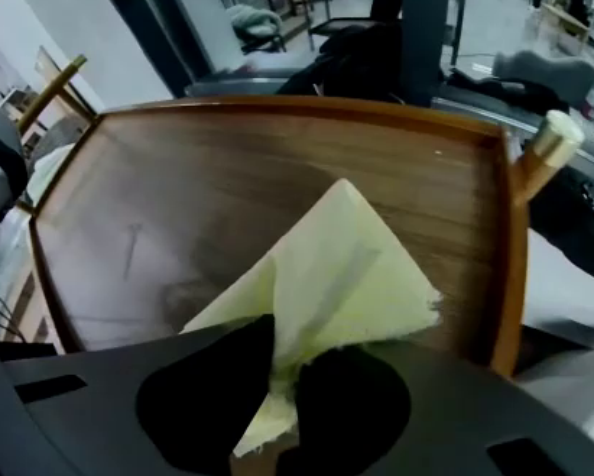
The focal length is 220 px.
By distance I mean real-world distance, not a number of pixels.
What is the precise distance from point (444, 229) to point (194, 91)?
1008mm

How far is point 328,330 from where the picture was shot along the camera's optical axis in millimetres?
104

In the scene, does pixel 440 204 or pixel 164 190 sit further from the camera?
pixel 164 190

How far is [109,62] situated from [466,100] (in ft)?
3.71

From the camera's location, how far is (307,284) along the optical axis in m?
0.11

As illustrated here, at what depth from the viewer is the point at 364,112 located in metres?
0.14

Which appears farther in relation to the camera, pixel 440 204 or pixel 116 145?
pixel 116 145

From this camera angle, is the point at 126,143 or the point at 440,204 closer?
the point at 440,204

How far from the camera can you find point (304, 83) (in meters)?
0.40

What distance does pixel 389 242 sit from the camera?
11.0cm

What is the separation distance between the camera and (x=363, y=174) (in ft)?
0.43

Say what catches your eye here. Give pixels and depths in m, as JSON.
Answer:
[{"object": "pale yellow cloth", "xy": [336, 262], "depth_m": 0.110}]

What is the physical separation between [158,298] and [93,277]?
0.336ft

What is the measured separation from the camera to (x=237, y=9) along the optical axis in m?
0.92

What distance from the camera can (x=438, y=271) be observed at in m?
0.10

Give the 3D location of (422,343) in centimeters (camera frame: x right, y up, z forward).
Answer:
(7.0, -6.0, 11.0)

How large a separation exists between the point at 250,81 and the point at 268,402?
2.831 ft

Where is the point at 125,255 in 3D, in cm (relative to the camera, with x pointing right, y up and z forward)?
(-15.2, -1.9, 16.3)
